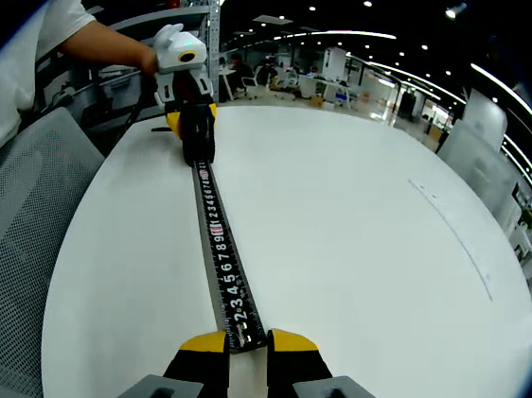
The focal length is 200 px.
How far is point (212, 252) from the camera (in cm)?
16.0
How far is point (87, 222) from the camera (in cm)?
18.4
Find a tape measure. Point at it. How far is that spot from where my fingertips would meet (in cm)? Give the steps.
Where the fingertips would meet: at (256, 320), depth ≈ 12.5 cm
Tape measure: at (231, 293), depth ≈ 13.4 cm
Ahead = object depth − fingertip depth = 13.4 − 12.5 = 0.9 cm
Right of the fingertips ≈ -1.7 cm
Down from the fingertips ≈ -1.7 cm
Total distance = √(ahead² + right² + down²) = √(0.9² + (-1.7)² + (-1.7)²) = 2.6 cm
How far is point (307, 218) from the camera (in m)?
0.205
